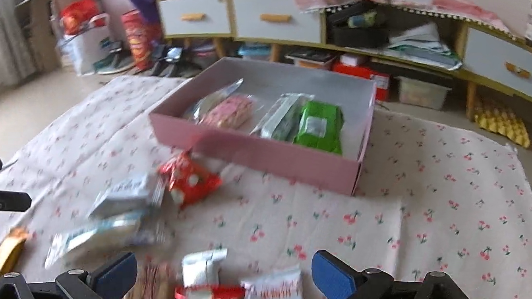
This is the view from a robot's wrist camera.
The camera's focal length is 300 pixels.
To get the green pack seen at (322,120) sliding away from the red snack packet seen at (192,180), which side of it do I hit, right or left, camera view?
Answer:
left
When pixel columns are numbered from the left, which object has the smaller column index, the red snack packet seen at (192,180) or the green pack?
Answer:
the red snack packet
